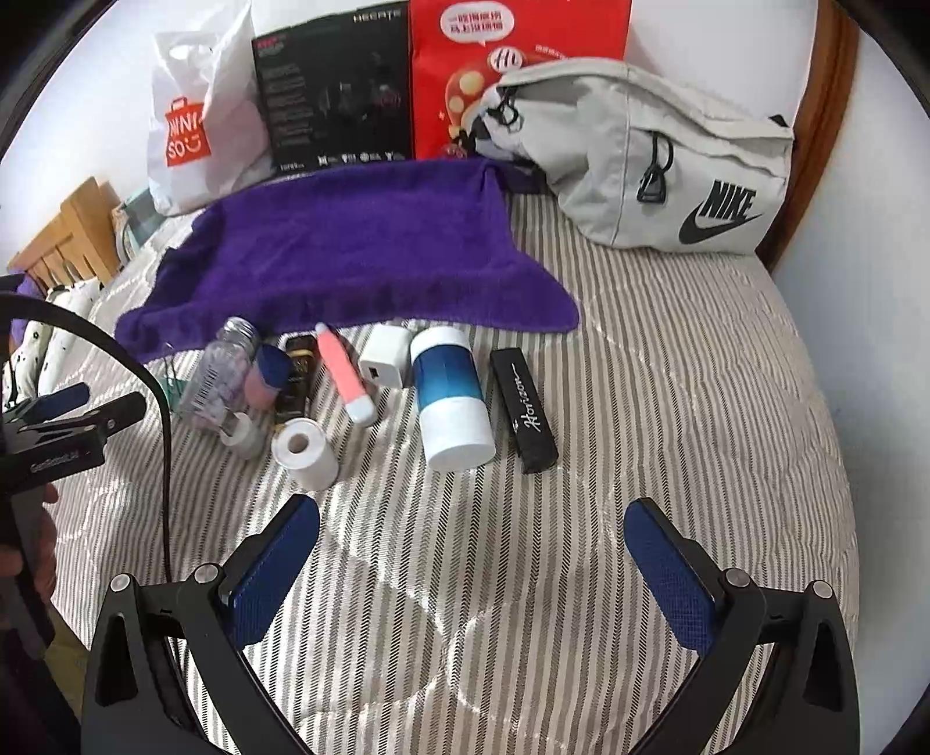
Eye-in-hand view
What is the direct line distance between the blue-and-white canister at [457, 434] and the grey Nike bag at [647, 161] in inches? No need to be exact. about 10 inches
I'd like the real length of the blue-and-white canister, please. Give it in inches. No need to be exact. about 3 inches
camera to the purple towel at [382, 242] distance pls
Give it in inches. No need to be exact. about 11 inches
